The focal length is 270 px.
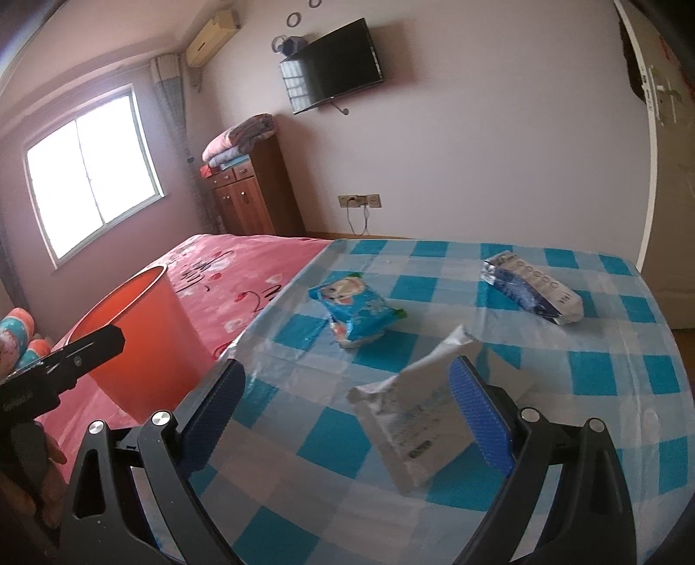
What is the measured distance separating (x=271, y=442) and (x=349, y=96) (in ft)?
5.558

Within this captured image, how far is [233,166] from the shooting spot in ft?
6.151

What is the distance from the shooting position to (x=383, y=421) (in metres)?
0.181

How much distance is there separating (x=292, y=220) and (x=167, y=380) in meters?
2.018

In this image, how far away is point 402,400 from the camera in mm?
179

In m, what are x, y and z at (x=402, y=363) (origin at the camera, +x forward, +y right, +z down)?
(0.255, 0.052, 0.075)

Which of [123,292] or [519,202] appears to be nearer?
[123,292]

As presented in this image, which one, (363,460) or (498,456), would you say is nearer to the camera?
(498,456)

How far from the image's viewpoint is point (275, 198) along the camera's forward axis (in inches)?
77.68

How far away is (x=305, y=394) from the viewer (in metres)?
0.245

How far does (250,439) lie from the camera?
0.210m

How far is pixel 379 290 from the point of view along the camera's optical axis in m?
0.364

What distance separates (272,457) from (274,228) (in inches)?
79.34

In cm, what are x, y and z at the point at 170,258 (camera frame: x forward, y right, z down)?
(135.4, -108.1, -17.9)

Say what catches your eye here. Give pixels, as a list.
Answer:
- checked table (586,373)

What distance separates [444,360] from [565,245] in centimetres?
139.7

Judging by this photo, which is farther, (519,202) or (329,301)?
(519,202)

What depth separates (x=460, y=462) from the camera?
6.19 inches
